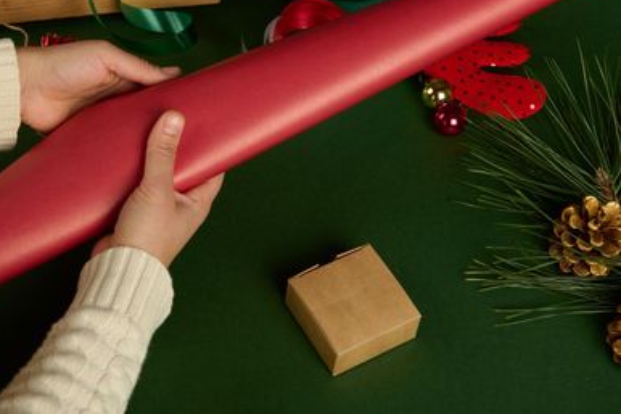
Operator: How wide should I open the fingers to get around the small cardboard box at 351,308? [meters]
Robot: 0.102
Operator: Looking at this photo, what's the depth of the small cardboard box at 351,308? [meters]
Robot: 1.060
